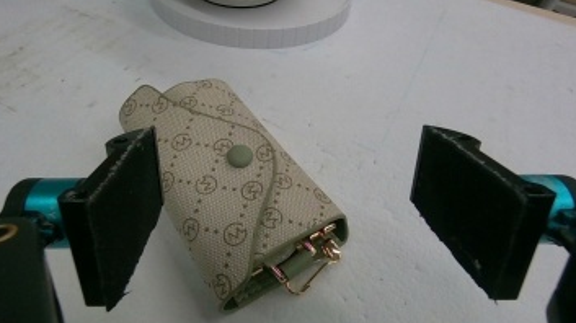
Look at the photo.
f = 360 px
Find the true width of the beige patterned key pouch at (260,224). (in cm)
My estimate is 5.4 centimeters.
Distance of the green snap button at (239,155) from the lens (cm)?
The depth is 13.5 centimeters.
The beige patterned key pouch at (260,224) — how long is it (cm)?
Around 11.0 centimeters, longest side.
